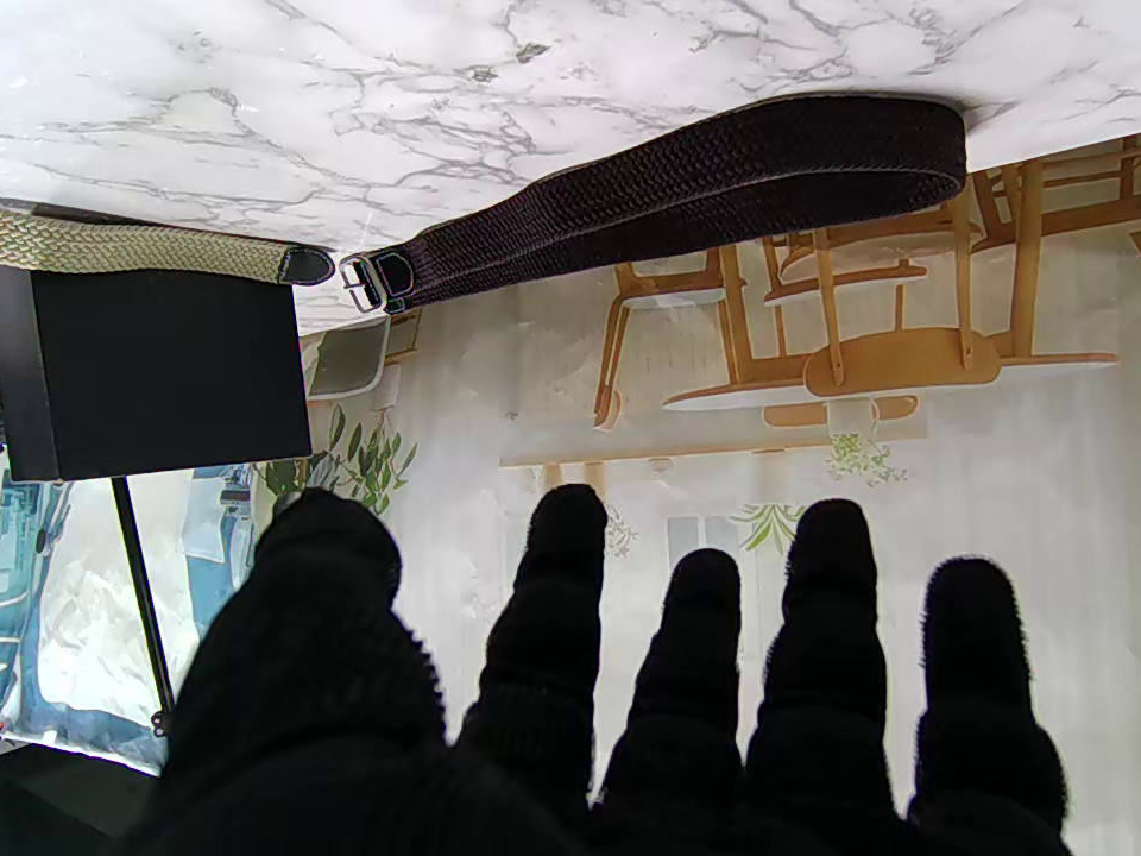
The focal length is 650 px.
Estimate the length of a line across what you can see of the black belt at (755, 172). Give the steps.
True size ≈ 35.2 cm
Edge pixels: (403, 242), (963, 131)
Apparent size = sqrt((963 - 403)^2 + (242 - 131)^2) = 571 px
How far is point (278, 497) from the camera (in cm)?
104.5
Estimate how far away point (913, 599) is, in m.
0.621
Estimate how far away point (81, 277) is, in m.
0.373
